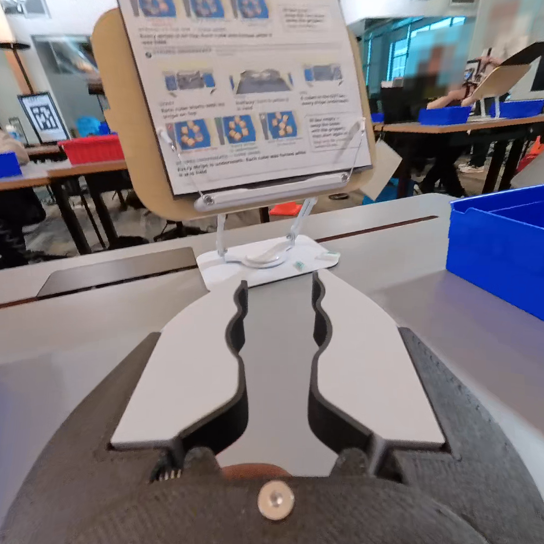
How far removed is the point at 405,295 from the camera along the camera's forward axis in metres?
0.398

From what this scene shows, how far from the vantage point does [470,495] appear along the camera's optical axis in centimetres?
4.9

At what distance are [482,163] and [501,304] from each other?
16.309 feet

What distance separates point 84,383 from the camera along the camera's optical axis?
0.300 m

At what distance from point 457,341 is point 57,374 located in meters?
0.435

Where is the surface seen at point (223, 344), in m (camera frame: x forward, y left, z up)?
(0.087, 0.014, -0.022)

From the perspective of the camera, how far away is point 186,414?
0.066 metres

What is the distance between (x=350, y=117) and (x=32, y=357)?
0.509 m

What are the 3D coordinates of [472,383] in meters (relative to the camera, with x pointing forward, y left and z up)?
(0.257, -0.185, -0.104)

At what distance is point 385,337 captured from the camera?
3.47 inches

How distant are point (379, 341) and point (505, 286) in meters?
0.376

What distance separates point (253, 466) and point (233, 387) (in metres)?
0.179

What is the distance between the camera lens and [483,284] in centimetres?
38.9

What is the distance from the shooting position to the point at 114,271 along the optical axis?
1.797ft

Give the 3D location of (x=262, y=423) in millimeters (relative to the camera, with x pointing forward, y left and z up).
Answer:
(239, 8, -131)

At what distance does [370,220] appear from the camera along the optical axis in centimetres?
68.2

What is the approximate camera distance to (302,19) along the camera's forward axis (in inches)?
16.63

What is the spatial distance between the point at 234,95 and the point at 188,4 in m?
0.109
